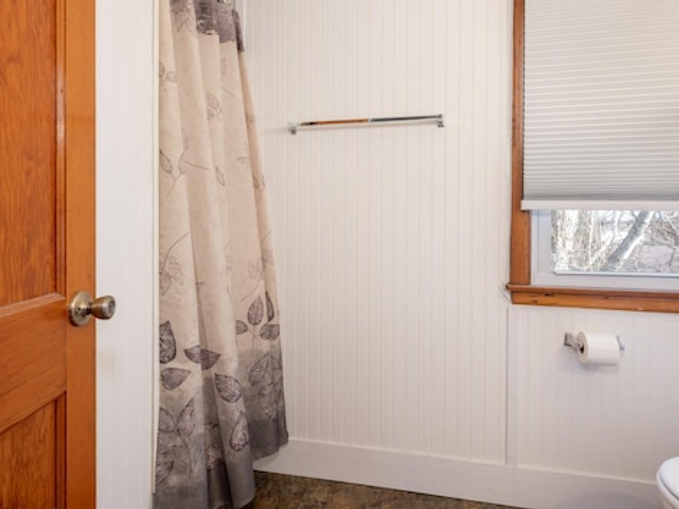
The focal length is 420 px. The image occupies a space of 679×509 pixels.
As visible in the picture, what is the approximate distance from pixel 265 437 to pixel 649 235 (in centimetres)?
167

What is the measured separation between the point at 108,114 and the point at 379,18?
1177 mm

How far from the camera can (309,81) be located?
5.75 feet

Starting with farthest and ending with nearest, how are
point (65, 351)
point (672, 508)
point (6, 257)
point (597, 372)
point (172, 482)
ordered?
point (597, 372), point (172, 482), point (672, 508), point (65, 351), point (6, 257)

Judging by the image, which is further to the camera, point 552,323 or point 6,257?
point 552,323

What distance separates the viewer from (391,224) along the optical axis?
171cm

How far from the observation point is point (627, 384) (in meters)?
1.55

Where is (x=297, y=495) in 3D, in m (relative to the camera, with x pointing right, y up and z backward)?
(-0.16, -0.95, -1.73)

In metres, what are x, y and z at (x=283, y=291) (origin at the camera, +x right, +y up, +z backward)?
(-0.24, -0.16, -1.85)

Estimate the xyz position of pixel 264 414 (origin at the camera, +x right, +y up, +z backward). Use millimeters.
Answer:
(-295, -628, -1711)

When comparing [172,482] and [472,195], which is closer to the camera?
[172,482]

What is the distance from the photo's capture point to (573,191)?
1.54m

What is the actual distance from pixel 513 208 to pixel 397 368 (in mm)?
778

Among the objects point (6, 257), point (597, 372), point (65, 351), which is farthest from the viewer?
point (597, 372)

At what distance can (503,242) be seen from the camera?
5.34ft

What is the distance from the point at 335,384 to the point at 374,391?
0.17 meters

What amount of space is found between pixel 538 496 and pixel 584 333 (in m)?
0.65

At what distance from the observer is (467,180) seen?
5.35 feet

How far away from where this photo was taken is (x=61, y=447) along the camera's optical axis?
822 mm

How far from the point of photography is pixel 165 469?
1255 mm

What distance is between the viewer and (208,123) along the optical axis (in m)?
1.43

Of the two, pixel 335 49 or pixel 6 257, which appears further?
pixel 335 49

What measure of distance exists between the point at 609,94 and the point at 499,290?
80 centimetres
